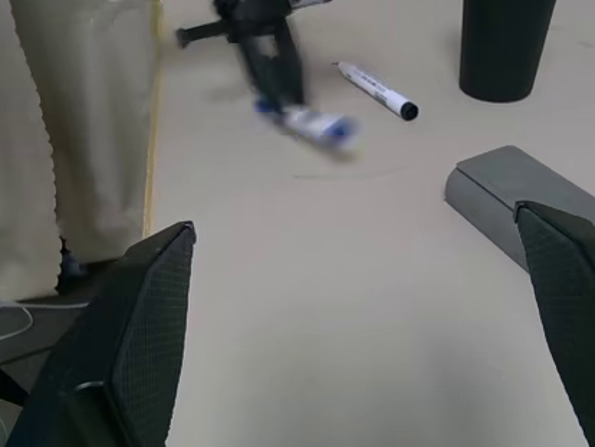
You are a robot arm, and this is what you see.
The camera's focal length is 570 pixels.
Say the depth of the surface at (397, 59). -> Around 53 centimeters.
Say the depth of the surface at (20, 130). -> Around 124 centimeters.
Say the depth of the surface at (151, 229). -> Around 36 centimeters.
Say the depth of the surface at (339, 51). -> Around 55 centimeters.
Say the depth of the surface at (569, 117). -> Around 43 centimeters.
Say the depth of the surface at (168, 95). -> Around 50 centimeters.
